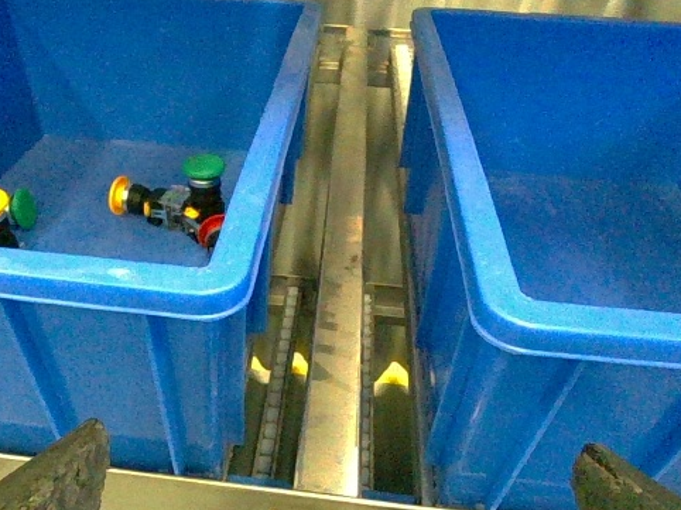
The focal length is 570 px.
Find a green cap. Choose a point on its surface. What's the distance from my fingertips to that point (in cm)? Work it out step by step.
Where the fingertips would meet: pixel (334, 442), depth: about 10.2 cm
Green cap: pixel (26, 209), depth: about 52.3 cm
Forward = object depth - fingertip depth = 52.3 - 10.2 = 42.1 cm
Right of the fingertips: about -25.0 cm
Down from the fingertips: about -12.7 cm
Total distance = sqrt(forward^2 + right^2 + down^2) = sqrt(42.1^2 + (-25.0)^2 + (-12.7)^2) = 50.6 cm
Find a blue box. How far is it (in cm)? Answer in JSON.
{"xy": [260, 204], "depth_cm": 27.4}
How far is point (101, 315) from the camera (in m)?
0.249
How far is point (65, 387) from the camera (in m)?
0.295
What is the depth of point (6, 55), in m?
0.604
